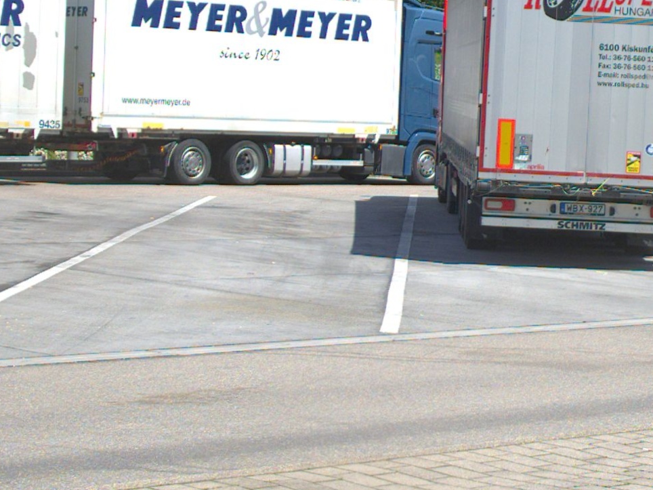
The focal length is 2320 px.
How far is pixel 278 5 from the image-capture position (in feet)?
149

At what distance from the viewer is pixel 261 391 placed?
47.1 ft

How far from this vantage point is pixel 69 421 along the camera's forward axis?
12.8 metres

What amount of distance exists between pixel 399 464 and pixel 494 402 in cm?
396

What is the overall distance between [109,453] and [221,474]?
91 cm

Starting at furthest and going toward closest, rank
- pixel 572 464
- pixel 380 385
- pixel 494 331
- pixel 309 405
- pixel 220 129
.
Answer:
pixel 220 129 > pixel 494 331 > pixel 380 385 > pixel 309 405 > pixel 572 464

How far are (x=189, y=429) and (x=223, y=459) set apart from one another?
1208mm

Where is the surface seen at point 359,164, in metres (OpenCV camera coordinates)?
(0.67, -1.63, 47.33)

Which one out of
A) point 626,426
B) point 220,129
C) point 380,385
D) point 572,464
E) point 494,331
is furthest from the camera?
point 220,129

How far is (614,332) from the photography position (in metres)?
19.4

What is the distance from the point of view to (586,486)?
9612 millimetres

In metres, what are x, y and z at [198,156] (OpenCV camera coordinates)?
(-2.44, -1.68, 44.52)

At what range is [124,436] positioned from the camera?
1195 centimetres

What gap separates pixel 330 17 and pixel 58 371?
31286 mm

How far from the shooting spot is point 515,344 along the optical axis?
59.2 feet

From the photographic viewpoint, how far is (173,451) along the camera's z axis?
1123 cm

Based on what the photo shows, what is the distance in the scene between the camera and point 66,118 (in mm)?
42304

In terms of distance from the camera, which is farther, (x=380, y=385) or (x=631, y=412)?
(x=380, y=385)

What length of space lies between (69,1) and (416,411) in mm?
29975

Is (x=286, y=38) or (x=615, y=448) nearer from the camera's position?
(x=615, y=448)

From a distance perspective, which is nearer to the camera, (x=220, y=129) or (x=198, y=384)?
(x=198, y=384)

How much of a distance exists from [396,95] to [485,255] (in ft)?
65.6

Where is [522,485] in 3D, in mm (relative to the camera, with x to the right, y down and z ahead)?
(817, 995, 9666)
